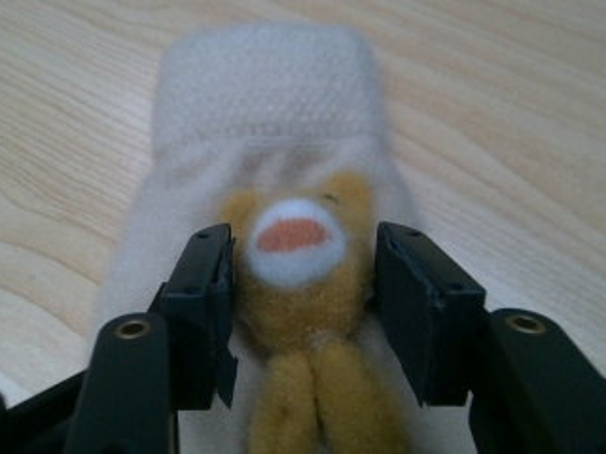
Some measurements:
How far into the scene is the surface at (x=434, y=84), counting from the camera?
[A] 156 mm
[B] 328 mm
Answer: A
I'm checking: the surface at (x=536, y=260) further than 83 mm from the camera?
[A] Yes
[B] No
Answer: A
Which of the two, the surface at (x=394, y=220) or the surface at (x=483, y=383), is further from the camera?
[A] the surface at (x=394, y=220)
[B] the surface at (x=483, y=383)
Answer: A
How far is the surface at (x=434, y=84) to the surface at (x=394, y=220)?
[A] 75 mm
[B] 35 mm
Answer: A
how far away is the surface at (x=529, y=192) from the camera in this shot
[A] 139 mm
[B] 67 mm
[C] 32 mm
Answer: A
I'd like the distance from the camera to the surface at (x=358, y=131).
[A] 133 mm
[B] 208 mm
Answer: A
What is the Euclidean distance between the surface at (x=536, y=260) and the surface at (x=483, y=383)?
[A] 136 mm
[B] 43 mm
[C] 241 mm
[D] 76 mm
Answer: D
